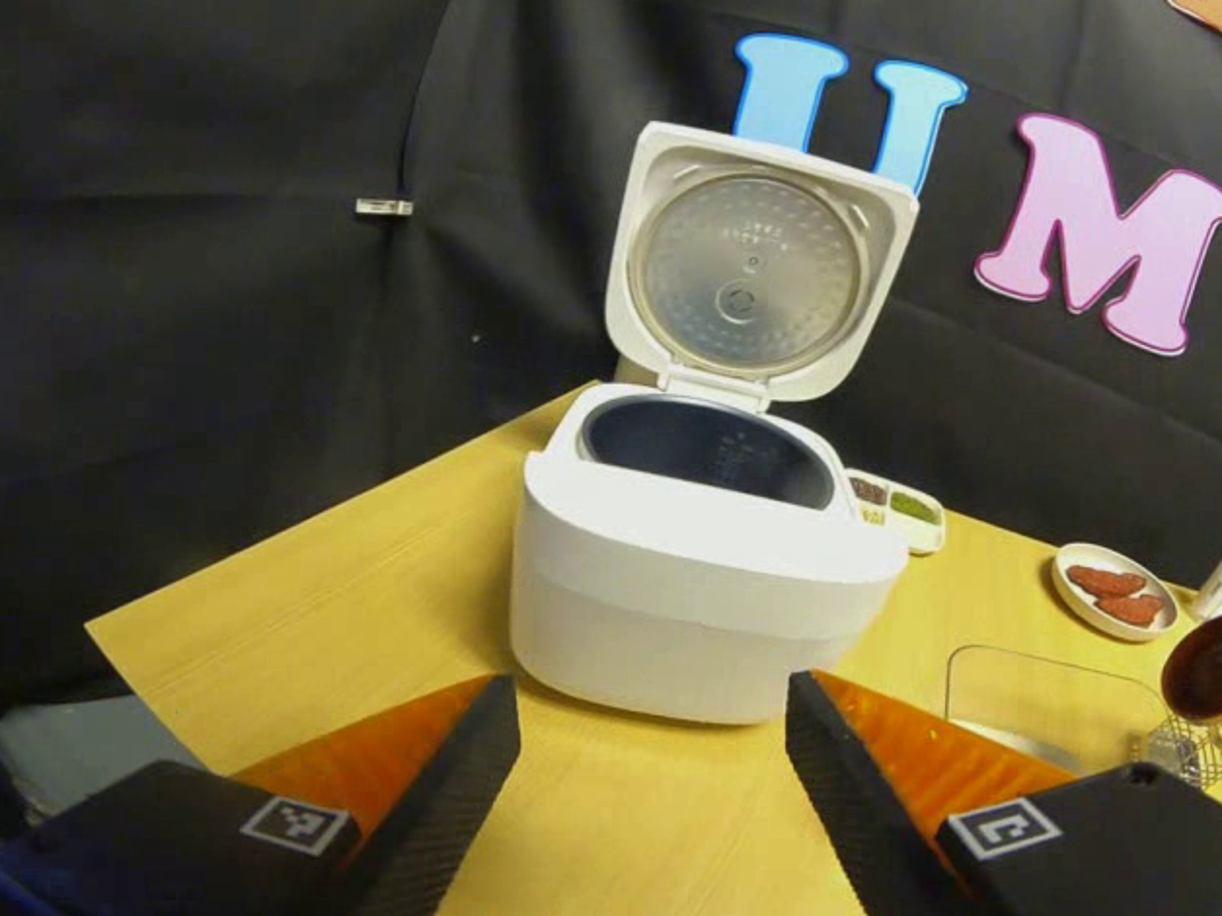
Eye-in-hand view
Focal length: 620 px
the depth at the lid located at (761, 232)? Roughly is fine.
~49 centimetres

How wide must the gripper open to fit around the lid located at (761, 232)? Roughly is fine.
~24 centimetres

